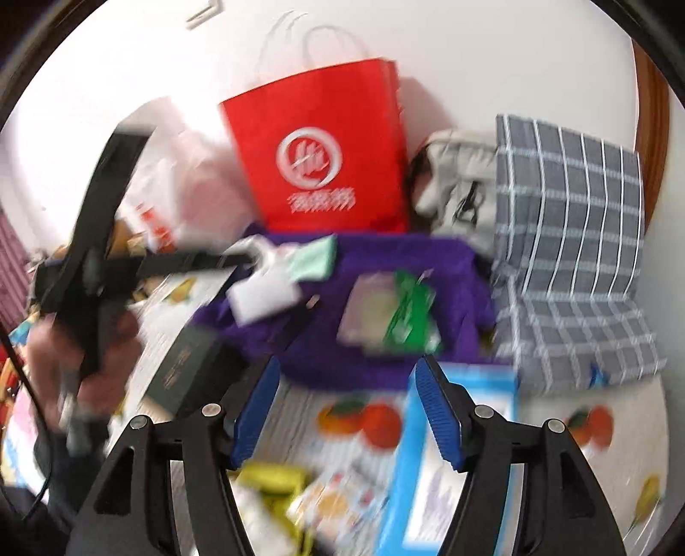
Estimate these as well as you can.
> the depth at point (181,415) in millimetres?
197 mm.
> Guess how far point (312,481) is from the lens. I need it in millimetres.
192 mm.
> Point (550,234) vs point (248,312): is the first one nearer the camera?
Yes.
